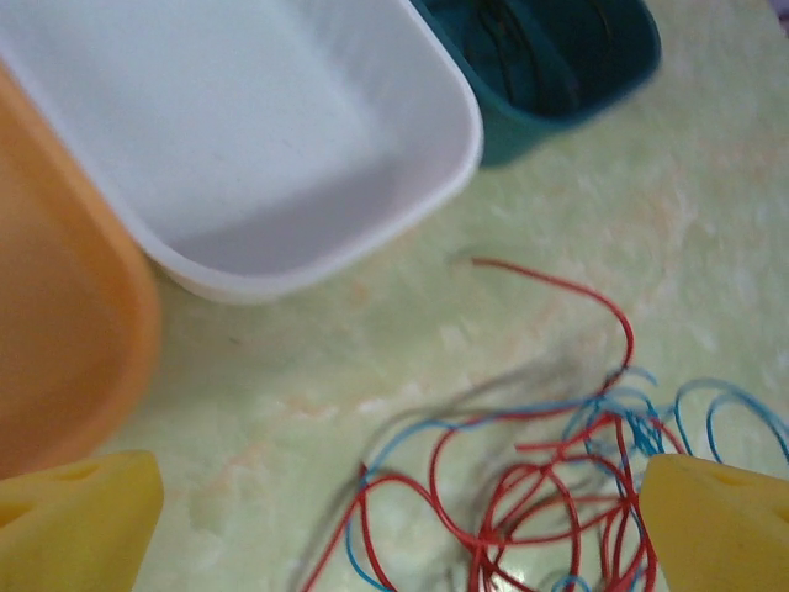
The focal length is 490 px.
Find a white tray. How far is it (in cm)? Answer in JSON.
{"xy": [264, 138], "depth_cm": 25.1}
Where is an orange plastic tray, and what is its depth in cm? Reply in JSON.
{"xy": [78, 290], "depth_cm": 19.9}
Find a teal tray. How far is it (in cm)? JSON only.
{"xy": [573, 56], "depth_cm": 34.1}
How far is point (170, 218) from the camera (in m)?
0.22
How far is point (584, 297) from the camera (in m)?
0.30
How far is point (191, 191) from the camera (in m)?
0.23
